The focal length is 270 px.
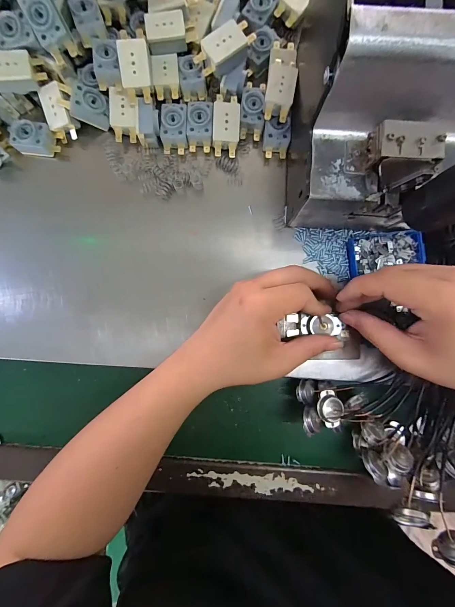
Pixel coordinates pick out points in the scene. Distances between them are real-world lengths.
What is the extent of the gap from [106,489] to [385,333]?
0.269 metres

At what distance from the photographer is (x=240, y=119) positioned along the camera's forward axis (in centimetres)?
27.6

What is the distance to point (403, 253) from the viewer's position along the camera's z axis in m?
0.280

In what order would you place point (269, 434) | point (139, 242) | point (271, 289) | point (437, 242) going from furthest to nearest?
point (139, 242), point (269, 434), point (437, 242), point (271, 289)

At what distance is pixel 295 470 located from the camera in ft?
0.989

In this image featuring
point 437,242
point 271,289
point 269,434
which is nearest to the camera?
point 271,289

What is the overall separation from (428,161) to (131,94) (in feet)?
0.883

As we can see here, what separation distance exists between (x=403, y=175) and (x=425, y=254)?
105 millimetres

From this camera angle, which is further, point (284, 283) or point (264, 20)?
point (264, 20)

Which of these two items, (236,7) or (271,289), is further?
(236,7)

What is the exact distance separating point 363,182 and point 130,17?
29.0cm

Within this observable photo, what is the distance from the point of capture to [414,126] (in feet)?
0.604

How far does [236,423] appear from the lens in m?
0.305

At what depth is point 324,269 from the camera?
28.7 cm

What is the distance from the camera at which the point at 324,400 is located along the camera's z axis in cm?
27.3

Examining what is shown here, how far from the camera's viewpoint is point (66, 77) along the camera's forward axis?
277 millimetres

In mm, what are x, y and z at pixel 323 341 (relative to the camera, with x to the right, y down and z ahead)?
(84, 33, 238)

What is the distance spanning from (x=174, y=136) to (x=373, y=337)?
0.270m

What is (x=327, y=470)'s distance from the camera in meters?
0.301

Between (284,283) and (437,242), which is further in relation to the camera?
(437,242)

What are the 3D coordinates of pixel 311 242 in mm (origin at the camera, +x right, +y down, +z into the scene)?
(89, -65, 287)

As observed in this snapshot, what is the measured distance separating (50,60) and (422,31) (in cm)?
31.3

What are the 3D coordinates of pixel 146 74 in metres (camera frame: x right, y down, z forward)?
(-0.077, -0.219, 0.259)
